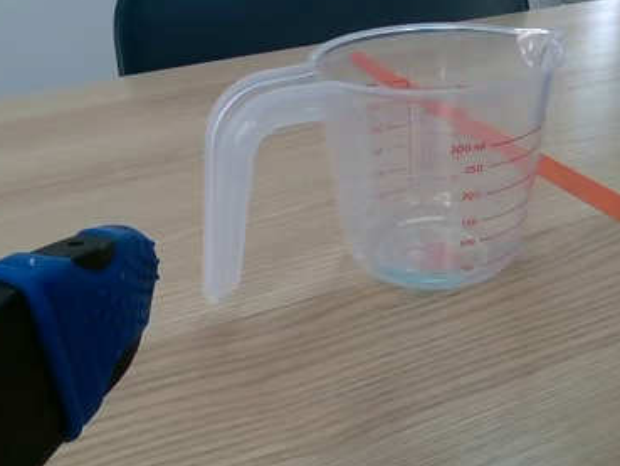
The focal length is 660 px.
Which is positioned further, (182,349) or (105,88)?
(105,88)

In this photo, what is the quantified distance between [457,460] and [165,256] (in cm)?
17.2

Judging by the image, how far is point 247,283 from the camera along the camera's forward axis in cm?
28.1

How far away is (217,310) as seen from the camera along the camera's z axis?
10.49 inches

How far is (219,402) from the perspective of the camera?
0.218m

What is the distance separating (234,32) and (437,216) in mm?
503

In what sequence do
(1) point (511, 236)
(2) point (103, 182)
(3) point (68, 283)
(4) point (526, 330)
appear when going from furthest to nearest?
(2) point (103, 182) > (1) point (511, 236) > (4) point (526, 330) > (3) point (68, 283)

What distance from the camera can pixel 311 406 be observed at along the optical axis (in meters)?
0.212

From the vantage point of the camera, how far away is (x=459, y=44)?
0.923ft

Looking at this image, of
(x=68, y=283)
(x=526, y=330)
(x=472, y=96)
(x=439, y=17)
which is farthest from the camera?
(x=439, y=17)

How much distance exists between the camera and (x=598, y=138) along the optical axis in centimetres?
38.7

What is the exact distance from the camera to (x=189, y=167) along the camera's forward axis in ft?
1.319

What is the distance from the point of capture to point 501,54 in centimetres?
27.0

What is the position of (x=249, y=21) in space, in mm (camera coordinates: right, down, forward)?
(-60, -215, 690)

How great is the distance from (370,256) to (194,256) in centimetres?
8.7

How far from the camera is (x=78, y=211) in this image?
1.178ft

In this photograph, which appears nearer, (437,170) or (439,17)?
(437,170)

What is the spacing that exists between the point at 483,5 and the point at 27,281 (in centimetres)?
72.0

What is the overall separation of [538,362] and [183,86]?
41.3 centimetres

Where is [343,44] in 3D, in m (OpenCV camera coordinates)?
(0.014, -0.077, 0.275)

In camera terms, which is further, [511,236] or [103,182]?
[103,182]

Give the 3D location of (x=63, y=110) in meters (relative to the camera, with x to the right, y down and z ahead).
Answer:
(-0.187, -0.093, 0.522)

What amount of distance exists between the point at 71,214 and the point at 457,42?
8.46 inches
